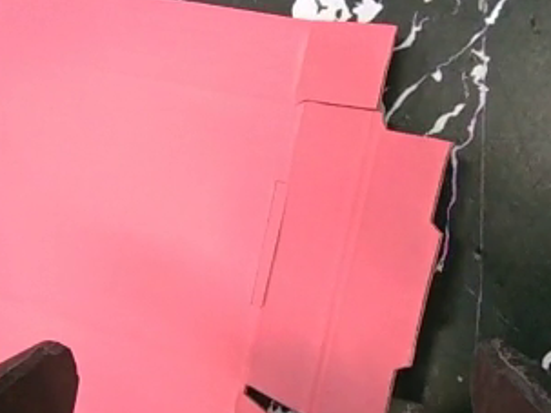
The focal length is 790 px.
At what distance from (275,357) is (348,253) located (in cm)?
3.8

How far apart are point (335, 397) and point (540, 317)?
55mm

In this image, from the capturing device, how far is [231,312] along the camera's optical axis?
0.728 ft

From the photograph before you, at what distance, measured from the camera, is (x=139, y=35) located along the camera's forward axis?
9.28 inches

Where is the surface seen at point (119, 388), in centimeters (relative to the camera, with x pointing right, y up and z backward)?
(-4.7, -5.5, -23.6)

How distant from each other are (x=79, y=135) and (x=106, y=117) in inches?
0.43

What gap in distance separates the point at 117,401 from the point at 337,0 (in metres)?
0.13

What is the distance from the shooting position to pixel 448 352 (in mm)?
199

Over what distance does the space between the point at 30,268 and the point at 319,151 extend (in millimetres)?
102

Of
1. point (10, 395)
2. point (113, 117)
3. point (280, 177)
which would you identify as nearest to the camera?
point (10, 395)

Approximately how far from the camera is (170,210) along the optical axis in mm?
230

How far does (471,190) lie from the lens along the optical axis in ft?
0.65

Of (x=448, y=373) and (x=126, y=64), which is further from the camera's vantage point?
(x=126, y=64)

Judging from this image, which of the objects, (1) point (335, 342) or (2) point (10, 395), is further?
(1) point (335, 342)

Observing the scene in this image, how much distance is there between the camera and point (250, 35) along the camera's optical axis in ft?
0.73

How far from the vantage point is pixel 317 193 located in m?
0.21

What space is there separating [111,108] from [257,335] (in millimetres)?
80

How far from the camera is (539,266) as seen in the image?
0.627ft

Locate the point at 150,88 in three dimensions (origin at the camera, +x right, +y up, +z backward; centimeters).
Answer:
(-3.6, 3.4, -23.4)

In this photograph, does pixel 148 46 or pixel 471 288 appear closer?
pixel 471 288

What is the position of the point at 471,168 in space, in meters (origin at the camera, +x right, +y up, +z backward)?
(0.050, 0.009, -0.198)

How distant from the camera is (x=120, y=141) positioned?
0.24 metres

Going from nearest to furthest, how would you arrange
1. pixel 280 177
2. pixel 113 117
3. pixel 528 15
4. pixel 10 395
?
pixel 10 395
pixel 528 15
pixel 280 177
pixel 113 117
